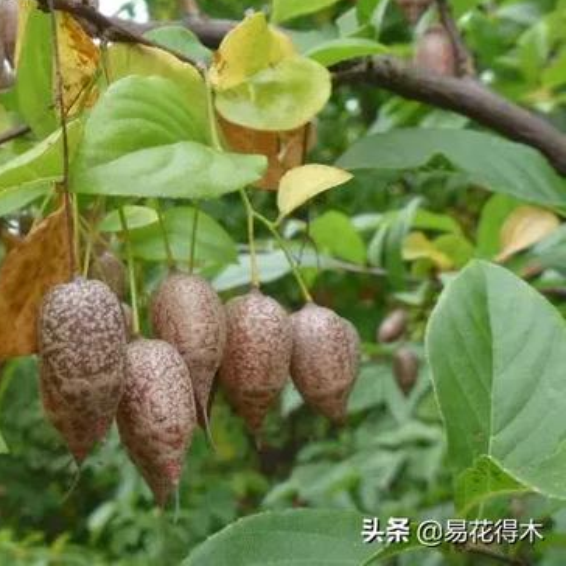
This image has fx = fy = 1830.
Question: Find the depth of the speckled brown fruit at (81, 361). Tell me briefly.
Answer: 235 millimetres.

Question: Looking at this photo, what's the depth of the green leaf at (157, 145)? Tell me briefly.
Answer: About 257 millimetres.

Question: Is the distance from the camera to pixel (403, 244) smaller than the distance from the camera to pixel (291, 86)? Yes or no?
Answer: No

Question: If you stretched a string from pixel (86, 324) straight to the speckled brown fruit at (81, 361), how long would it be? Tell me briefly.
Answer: That's roughly 5 millimetres.

